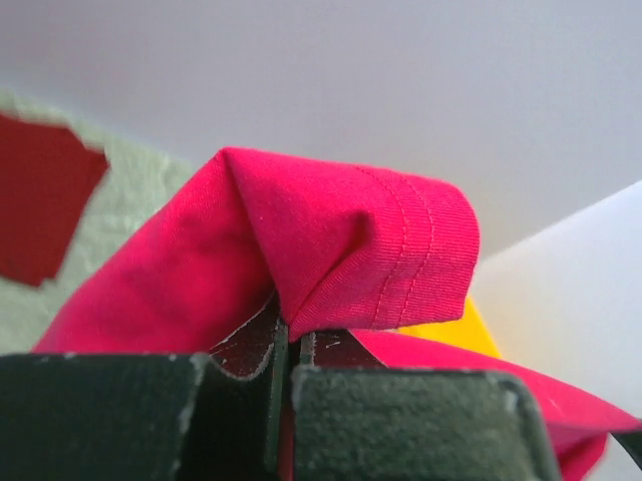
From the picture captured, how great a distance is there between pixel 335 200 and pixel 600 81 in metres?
0.693

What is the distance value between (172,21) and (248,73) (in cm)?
11.1

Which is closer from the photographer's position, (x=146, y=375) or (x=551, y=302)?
(x=146, y=375)

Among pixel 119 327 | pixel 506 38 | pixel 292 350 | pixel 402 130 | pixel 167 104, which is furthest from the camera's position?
pixel 402 130

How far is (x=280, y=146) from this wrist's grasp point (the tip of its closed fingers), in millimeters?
541

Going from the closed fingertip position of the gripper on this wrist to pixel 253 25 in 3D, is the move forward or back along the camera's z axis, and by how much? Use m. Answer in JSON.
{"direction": "forward", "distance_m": 0.341}

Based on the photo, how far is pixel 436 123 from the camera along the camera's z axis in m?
0.637

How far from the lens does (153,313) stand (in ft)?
0.413

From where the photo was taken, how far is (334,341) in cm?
8.9

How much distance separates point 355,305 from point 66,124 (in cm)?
61.0

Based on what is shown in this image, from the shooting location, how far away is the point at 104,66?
0.520 m

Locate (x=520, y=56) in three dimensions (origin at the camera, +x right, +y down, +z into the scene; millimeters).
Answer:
(283, -263, 548)

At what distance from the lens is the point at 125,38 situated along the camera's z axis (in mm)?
492

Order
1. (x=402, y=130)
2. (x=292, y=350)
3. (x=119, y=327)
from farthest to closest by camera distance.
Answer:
(x=402, y=130) > (x=119, y=327) > (x=292, y=350)

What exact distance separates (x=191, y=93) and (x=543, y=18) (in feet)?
1.596

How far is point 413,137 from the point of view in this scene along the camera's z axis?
0.660 m

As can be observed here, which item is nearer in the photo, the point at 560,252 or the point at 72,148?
the point at 72,148

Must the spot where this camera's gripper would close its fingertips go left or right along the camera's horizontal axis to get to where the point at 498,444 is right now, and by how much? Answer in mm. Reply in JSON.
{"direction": "right", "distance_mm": 19}

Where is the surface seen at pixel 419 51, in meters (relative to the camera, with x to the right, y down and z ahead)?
(0.137, -0.262, 0.534)

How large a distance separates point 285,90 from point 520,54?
0.336 meters

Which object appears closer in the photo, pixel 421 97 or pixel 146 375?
pixel 146 375

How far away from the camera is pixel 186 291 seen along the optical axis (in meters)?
0.122

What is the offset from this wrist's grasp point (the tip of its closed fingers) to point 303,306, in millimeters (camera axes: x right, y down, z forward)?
(2, -2, -50)

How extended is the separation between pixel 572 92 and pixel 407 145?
0.261 meters

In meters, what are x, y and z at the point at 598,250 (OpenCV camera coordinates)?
(0.583, 0.015, 0.813)

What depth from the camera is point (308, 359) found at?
0.259 feet

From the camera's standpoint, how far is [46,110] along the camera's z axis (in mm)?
550
